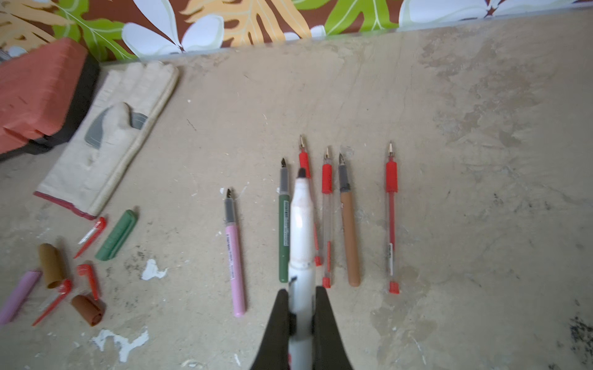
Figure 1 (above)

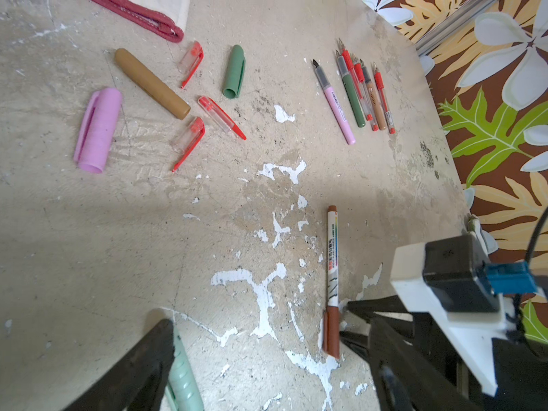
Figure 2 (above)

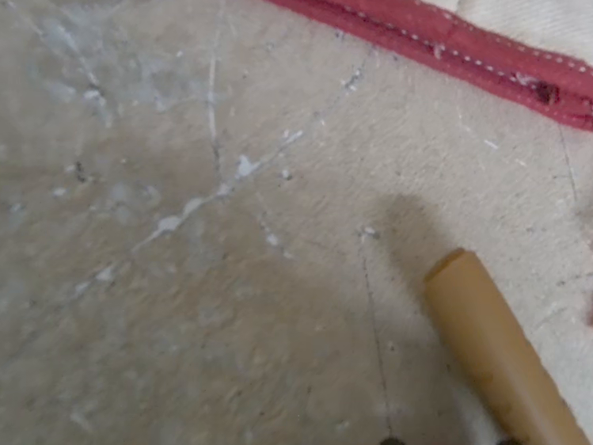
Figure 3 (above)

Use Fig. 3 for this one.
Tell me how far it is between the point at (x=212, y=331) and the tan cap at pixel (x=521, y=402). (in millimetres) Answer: 56mm
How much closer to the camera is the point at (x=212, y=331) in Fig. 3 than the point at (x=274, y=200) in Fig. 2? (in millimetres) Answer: 125mm
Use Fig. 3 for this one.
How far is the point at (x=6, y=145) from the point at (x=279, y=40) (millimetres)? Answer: 49mm
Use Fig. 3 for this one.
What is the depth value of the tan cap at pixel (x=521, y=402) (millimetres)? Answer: 91mm
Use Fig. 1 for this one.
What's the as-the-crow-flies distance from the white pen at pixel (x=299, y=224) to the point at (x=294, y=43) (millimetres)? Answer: 339mm
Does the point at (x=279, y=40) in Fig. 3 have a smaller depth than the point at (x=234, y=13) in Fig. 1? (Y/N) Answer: Y
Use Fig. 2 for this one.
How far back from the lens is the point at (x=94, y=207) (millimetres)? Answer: 145mm
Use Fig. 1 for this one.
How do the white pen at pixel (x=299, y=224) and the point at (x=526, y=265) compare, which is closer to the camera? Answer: the white pen at pixel (x=299, y=224)
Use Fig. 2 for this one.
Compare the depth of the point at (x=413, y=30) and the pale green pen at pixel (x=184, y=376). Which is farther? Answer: the point at (x=413, y=30)
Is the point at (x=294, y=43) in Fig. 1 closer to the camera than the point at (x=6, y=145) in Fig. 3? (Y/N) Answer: N
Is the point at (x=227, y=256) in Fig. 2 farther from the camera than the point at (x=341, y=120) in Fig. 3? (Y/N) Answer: Y
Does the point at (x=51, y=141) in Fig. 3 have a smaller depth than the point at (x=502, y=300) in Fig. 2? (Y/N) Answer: Y
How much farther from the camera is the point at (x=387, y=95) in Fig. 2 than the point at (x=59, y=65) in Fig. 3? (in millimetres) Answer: 341mm
